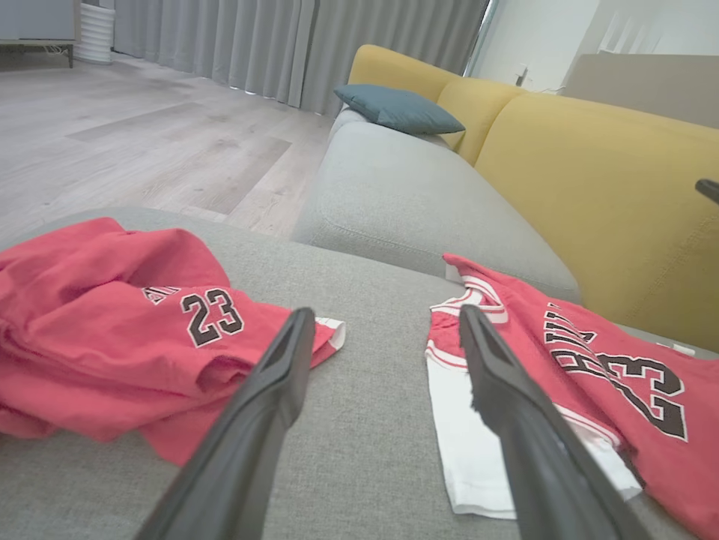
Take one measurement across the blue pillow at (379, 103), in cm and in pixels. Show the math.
Physical span ≈ 65.1 cm
Endpoints: (334, 90), (464, 129)
Span in pixels = √((464 - 334)² + (129 - 90)²) = 136 px
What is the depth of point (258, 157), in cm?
182.1
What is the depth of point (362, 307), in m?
0.34
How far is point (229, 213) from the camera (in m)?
1.23
